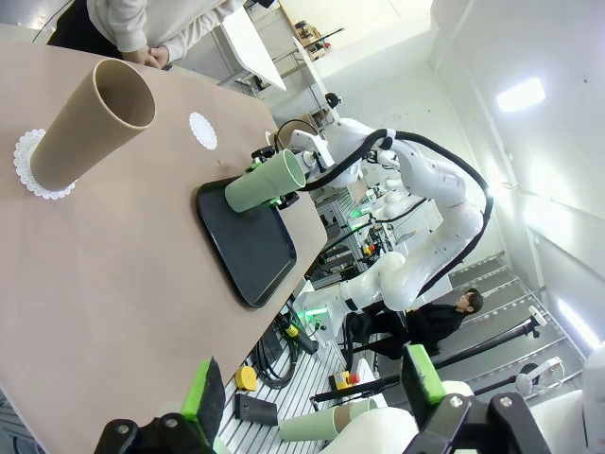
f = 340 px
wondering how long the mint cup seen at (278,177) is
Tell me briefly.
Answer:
Roughly 16.5 centimetres at its longest.
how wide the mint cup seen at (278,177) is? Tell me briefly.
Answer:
6.8 centimetres
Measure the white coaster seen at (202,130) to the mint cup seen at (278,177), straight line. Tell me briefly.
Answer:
23.2 centimetres or so.
